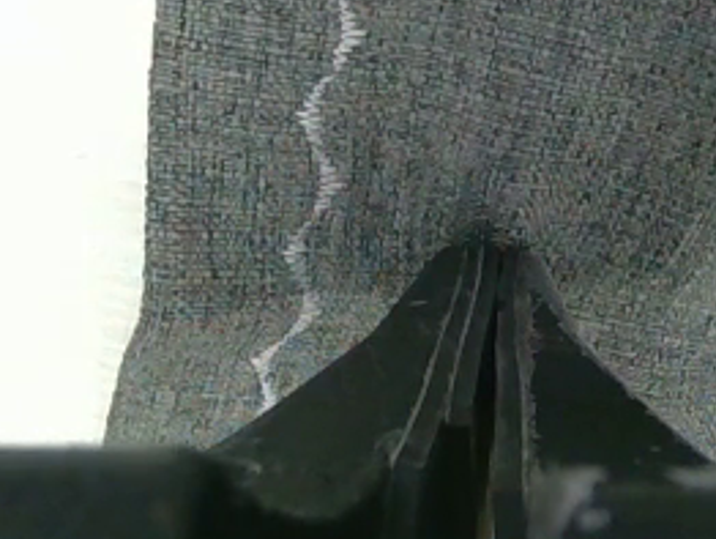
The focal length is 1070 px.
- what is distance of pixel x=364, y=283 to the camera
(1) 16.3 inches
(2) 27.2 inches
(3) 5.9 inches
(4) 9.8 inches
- 3
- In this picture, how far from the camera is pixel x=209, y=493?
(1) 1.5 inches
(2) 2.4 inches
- 1
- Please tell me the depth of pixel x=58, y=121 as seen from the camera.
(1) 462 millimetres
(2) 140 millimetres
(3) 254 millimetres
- 2
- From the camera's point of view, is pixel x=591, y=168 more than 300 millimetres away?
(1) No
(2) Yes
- 1
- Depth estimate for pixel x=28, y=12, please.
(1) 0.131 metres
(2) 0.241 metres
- 1
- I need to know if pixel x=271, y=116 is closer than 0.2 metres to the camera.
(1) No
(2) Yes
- 2
